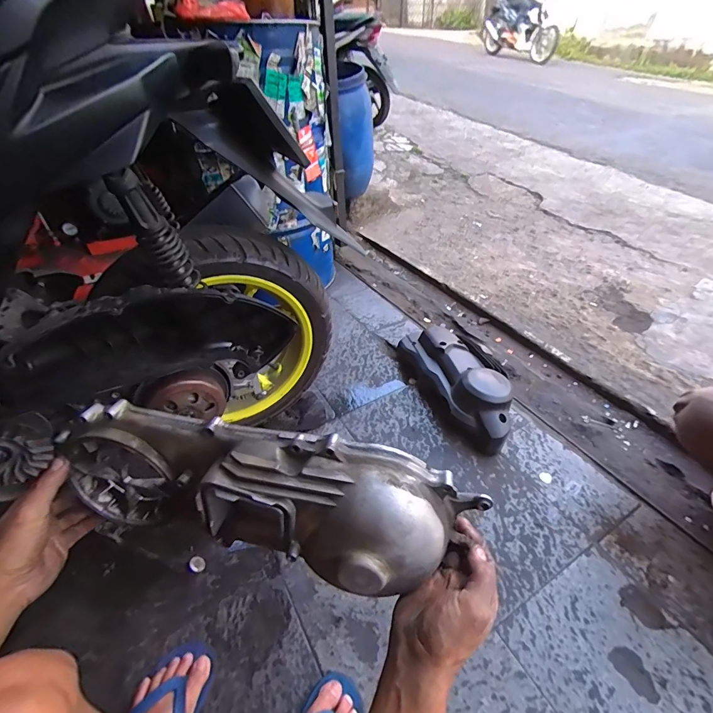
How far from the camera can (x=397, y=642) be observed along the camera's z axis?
336 millimetres

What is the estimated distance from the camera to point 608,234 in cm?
194.3

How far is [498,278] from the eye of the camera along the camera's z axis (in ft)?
5.525

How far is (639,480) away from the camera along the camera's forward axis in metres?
0.936

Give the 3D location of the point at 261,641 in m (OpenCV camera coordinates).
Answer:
(-0.169, 0.505, 0.659)

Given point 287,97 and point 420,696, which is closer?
point 420,696

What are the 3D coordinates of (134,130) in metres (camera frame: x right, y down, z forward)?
(-0.258, -0.263, 0.432)

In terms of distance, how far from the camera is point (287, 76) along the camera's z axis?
42.51 inches

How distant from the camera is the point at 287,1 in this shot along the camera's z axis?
1093mm

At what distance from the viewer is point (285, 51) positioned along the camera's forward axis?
1.048 m

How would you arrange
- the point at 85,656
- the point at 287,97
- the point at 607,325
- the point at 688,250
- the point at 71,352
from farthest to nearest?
the point at 688,250 > the point at 607,325 > the point at 287,97 > the point at 85,656 > the point at 71,352

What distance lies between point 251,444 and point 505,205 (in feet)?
7.775

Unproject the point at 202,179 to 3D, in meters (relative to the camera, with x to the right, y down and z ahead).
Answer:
(-0.488, -0.562, 1.178)

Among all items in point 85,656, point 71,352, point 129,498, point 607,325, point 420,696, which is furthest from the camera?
point 607,325

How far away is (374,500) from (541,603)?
1.960 feet

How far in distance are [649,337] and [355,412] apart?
3.725ft

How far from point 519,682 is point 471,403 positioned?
1.780ft

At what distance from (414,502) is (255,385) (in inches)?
22.84

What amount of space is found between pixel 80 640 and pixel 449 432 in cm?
86.3

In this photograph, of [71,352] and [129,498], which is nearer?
[129,498]

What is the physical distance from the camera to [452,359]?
3.505 feet

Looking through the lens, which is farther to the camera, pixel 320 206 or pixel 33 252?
pixel 33 252

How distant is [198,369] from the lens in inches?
23.23
